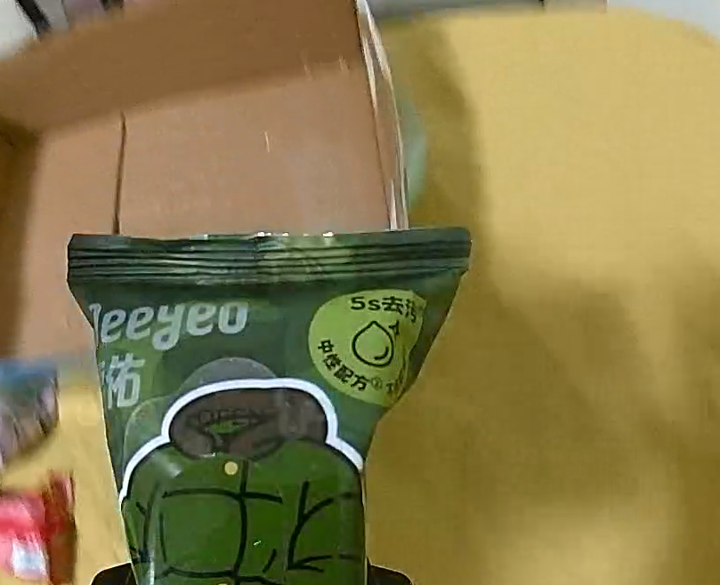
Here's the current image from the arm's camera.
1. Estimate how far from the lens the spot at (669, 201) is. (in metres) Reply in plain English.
Roughly 0.302 metres from the viewpoint.
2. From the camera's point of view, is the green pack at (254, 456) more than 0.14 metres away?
Nope.
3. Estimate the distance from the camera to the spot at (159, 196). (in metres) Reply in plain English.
The spot at (159, 196) sits about 0.359 metres away.
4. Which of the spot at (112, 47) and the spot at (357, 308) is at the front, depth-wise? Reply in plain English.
It's the spot at (357, 308).
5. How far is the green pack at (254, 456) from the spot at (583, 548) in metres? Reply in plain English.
~0.248 metres
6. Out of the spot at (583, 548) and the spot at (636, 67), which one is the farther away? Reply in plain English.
The spot at (636, 67) is the farther one.
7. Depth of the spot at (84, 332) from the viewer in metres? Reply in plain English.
Close to 0.330 metres.
